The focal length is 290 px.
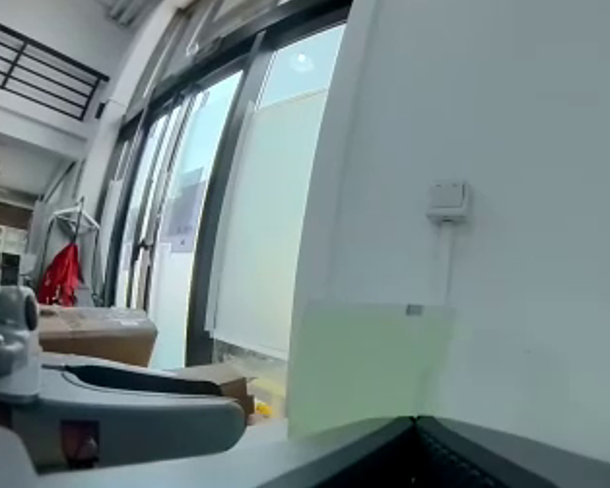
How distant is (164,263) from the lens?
2.071 metres

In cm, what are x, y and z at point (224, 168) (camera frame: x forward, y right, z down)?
(165.9, -44.2, -40.4)

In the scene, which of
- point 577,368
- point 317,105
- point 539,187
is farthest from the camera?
point 317,105

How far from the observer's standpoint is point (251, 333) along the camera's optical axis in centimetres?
136.1

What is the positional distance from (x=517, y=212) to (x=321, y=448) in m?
0.552

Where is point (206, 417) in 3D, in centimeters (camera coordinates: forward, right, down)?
(13.6, -5.3, 8.1)

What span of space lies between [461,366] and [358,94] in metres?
0.732

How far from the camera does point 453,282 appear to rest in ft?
1.674

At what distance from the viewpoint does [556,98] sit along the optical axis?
0.430 meters

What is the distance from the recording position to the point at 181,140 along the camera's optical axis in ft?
7.543

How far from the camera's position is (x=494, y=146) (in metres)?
0.504

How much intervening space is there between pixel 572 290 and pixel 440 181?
33.4 cm

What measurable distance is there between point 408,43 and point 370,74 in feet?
0.454

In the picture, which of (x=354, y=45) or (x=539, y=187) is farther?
(x=354, y=45)

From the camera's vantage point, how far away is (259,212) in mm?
1460

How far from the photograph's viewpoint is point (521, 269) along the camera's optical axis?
427 millimetres

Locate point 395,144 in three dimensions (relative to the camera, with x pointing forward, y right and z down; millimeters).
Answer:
(662, 201, -239)

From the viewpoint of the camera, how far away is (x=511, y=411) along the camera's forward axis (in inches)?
15.07

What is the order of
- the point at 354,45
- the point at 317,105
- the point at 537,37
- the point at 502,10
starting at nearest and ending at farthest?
the point at 537,37 < the point at 502,10 < the point at 354,45 < the point at 317,105

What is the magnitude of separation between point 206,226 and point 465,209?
136.8cm

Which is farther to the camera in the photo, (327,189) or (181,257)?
(181,257)

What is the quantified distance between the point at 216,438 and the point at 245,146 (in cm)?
168.5

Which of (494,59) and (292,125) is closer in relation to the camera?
(494,59)
